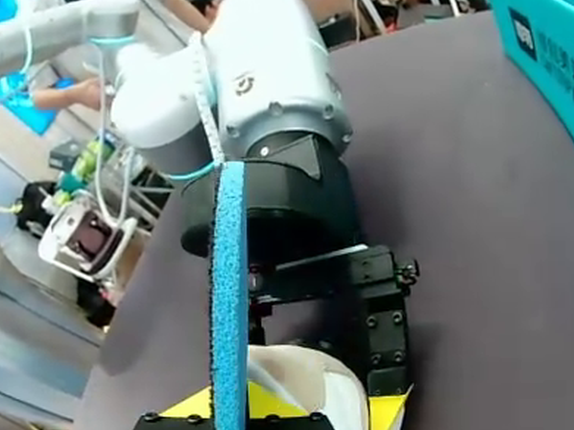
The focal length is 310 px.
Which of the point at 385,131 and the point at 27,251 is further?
the point at 27,251

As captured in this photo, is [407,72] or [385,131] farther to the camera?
[407,72]

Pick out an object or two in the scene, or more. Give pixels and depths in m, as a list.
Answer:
- insole (228, 264): 0.070 m

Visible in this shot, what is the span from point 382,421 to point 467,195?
8.01 inches

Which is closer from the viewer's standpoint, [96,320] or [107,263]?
[107,263]

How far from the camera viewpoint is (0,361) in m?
0.39

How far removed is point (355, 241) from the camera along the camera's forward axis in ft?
0.56

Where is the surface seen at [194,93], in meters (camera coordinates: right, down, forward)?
(-0.072, -0.105, 0.238)

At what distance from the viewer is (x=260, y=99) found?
189mm

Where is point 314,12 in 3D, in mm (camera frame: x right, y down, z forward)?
(279, -1563, 2002)

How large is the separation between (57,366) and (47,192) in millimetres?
1756

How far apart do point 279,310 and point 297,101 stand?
180 millimetres

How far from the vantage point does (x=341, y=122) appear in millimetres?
204

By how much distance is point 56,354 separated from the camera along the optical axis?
1.698ft

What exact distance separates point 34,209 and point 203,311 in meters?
2.18

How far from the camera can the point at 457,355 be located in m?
0.17

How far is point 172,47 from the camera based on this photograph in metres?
0.75

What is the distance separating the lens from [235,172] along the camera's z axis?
0.09m
